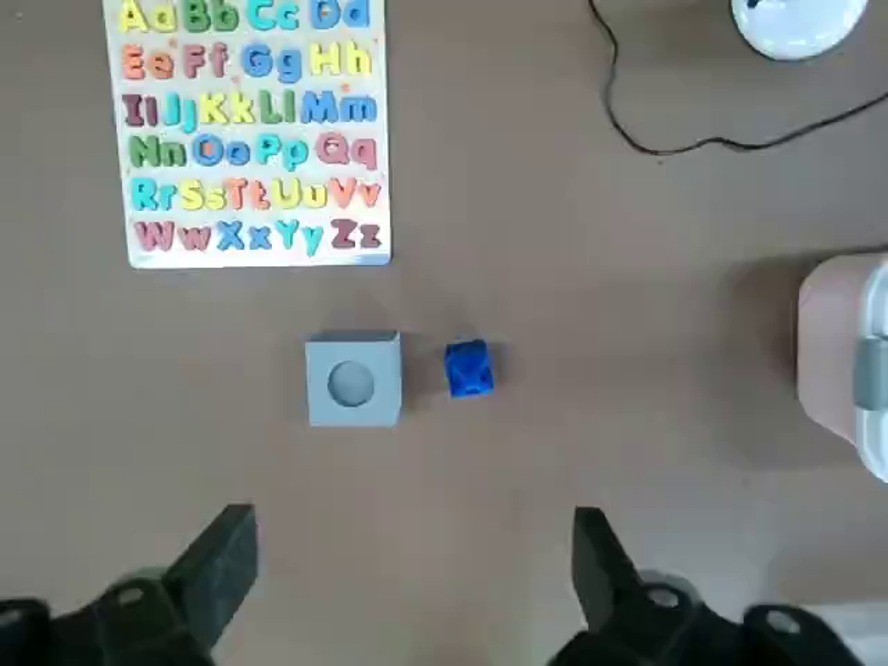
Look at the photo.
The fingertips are 0.472 m off the table.
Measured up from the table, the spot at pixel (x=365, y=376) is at 0.068 m.
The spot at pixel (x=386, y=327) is 0.000 m above the table.
